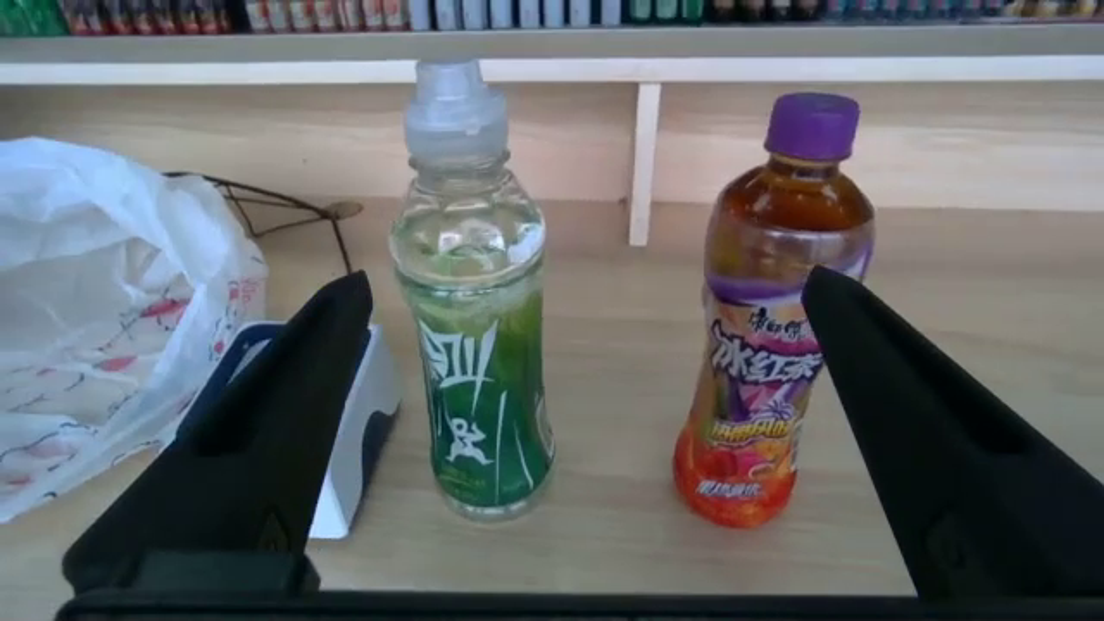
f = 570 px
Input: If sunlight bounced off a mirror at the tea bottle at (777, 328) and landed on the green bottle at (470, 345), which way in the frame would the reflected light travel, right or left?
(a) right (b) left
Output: b
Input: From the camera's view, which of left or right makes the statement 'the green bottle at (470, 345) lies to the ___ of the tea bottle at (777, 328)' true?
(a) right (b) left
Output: b
